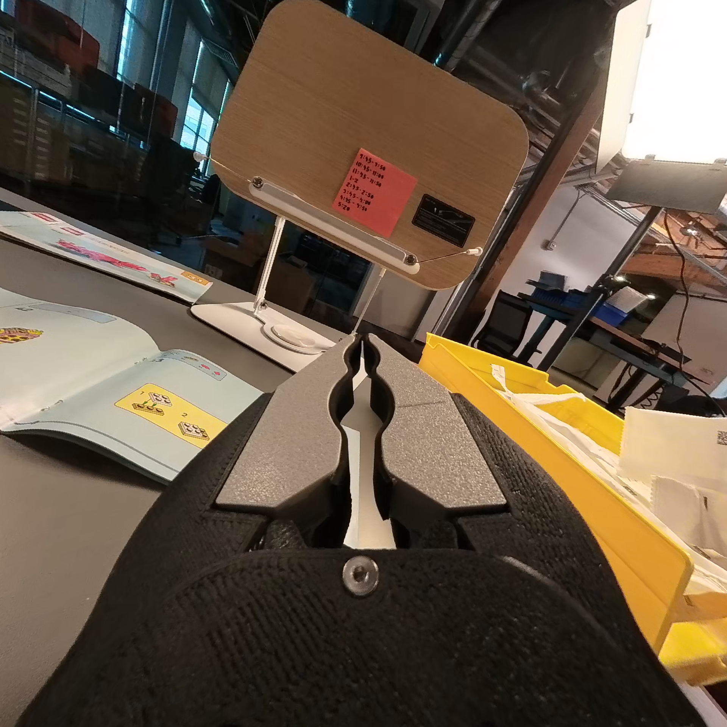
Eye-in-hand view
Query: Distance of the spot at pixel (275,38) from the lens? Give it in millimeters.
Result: 347 millimeters
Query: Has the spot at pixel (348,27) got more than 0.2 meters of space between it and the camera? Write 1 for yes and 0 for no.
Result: 1
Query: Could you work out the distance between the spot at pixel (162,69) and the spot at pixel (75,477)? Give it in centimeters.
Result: 627.9 centimeters
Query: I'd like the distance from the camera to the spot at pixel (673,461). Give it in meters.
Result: 0.269 meters
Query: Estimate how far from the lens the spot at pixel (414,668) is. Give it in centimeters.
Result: 4.1 centimeters
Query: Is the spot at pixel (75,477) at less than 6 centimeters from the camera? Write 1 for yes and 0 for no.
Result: 0
